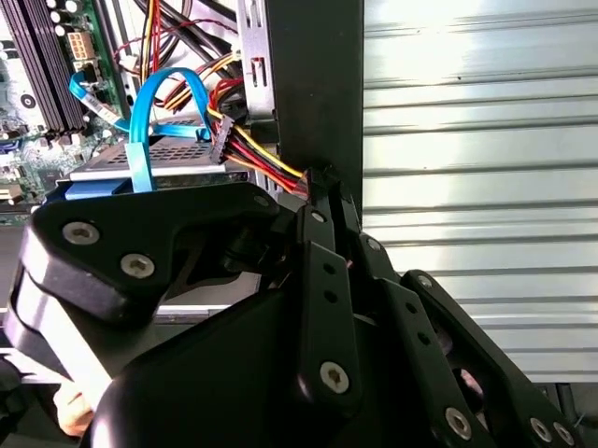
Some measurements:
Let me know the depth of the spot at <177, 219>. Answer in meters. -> 0.09 meters
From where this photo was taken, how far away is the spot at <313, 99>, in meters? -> 0.15 meters
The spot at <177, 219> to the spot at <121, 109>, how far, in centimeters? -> 28 centimeters
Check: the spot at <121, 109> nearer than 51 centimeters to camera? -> Yes
